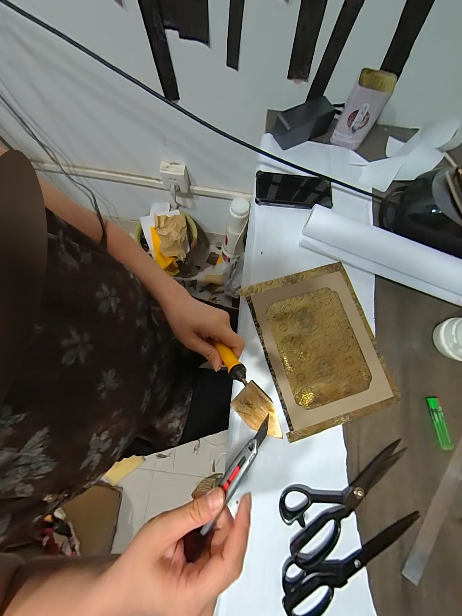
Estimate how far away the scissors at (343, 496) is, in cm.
35.3
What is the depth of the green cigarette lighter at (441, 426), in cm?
39.0
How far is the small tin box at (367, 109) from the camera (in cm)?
48.3
